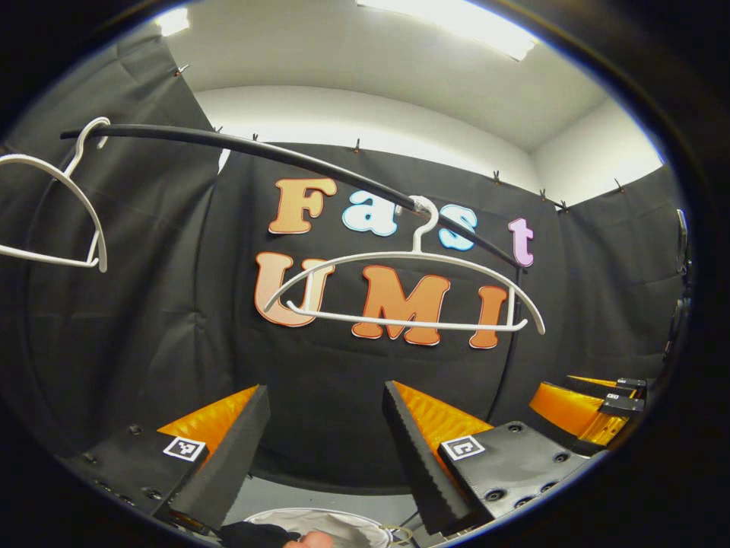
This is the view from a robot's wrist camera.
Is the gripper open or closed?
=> It is open.
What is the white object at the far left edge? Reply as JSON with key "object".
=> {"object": "clothes hanger"}
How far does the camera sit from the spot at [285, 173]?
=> About 103.0 cm.
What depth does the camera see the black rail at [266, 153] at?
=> About 21.2 cm.
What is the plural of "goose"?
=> Geese
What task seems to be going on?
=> The gripper seems to be working with clothes hangers on a rack.
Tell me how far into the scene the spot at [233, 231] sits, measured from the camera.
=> About 100.4 cm.
